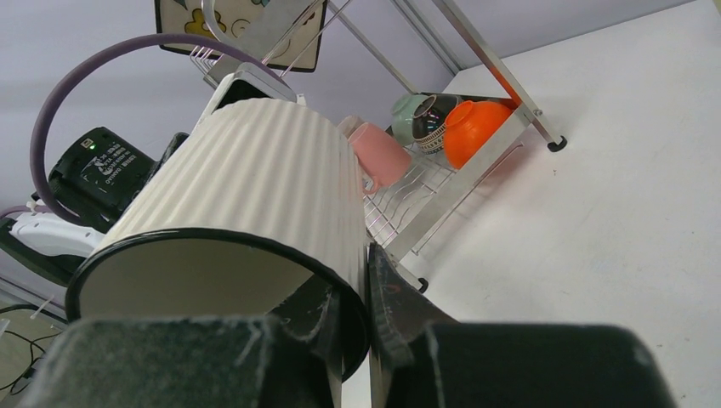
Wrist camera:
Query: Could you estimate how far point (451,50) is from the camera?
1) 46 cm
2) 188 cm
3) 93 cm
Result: 3
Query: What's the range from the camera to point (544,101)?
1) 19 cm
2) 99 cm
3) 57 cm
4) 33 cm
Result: 3
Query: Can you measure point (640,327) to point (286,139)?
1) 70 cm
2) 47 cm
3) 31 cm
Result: 3
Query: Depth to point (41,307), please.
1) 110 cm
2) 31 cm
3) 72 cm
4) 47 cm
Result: 3
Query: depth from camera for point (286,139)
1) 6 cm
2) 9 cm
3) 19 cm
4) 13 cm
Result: 4
